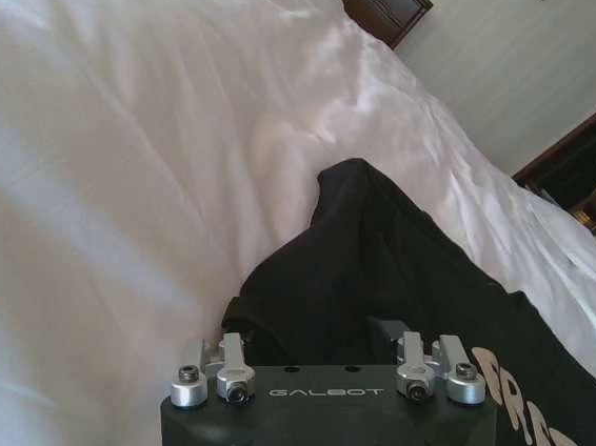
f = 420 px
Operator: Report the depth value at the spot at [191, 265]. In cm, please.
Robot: 18.2 cm
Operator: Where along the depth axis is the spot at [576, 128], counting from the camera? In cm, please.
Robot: 323.7 cm
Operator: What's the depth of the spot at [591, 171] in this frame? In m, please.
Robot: 3.242 m
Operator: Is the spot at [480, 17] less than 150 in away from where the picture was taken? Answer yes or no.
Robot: Yes
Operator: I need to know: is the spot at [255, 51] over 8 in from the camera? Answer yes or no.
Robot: Yes
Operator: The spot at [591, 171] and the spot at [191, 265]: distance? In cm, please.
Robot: 386.4 cm
